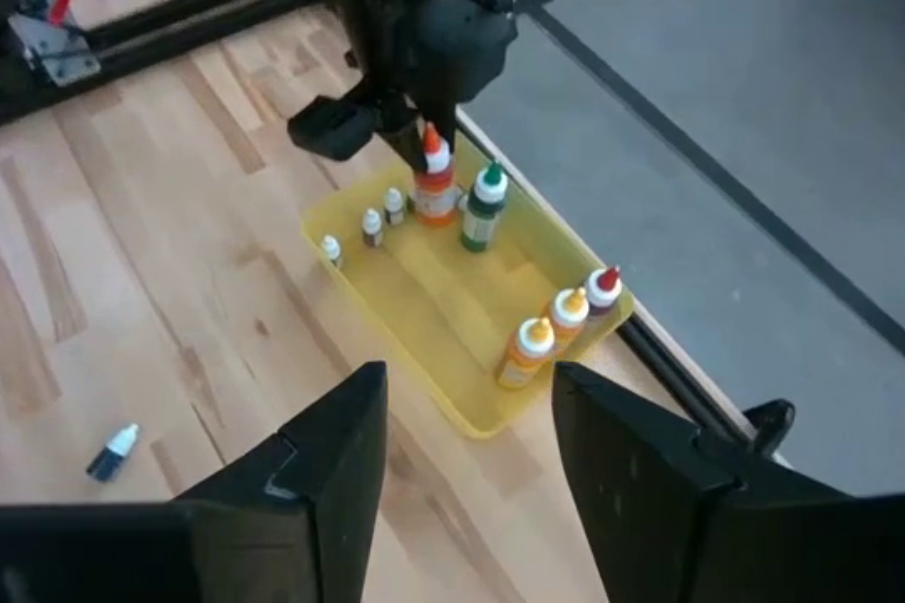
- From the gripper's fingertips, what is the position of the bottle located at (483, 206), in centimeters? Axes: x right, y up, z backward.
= (3.9, 9.8, -37.7)
